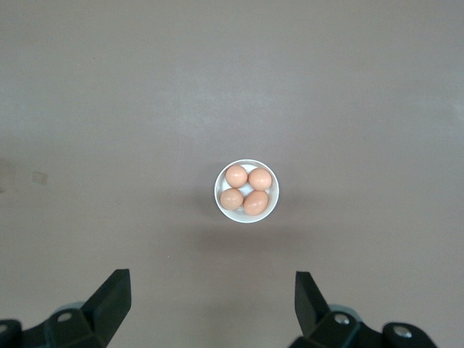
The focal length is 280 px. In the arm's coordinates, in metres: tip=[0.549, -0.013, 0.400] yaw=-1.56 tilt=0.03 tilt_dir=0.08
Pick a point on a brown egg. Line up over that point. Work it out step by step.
Brown egg: at (255, 204)
Going straight down, the gripper lands at: (226, 191)
Offset right in the image ~ 0.053 m
Offset up in the image ~ -0.025 m
Image right, in the arm's axes = (cos(yaw), sin(yaw)) = (cos(-1.56), sin(-1.56)) = (0.011, -1.000)
Image up, in the arm's axes = (-sin(yaw), cos(yaw)) = (1.000, 0.011)
Move = offset right * image right + offset up * image up = 0.053 * (0.011, -1.000) + (-0.025) * (1.000, 0.011) = (-0.024, -0.053) m
Goal = tip + move = (0.549, -0.013) + (-0.024, -0.053) = (0.525, -0.066) m
Length of the move = sqrt((-0.024)**2 + (-0.053)**2) = 0.058 m
Lined up before moving (within 0.02 m)? 0.058 >= 0.02, so no
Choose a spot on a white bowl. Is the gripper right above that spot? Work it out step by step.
White bowl: at (237, 215)
Going straight down, the gripper lands at: (226, 191)
Offset right in the image ~ 0.019 m
Offset up in the image ~ -0.047 m
Image right, in the arm's axes = (cos(yaw), sin(yaw)) = (cos(-1.56), sin(-1.56)) = (0.011, -1.000)
Image up, in the arm's axes = (-sin(yaw), cos(yaw)) = (1.000, 0.011)
Move = offset right * image right + offset up * image up = 0.019 * (0.011, -1.000) + (-0.047) * (1.000, 0.011) = (-0.047, -0.020) m
Goal = tip + move = (0.549, -0.013) + (-0.047, -0.020) = (0.502, -0.033) m
Length of the move = sqrt((-0.047)**2 + (-0.020)**2) = 0.051 m
Lined up (within 0.02 m)? 0.051 >= 0.02, so no
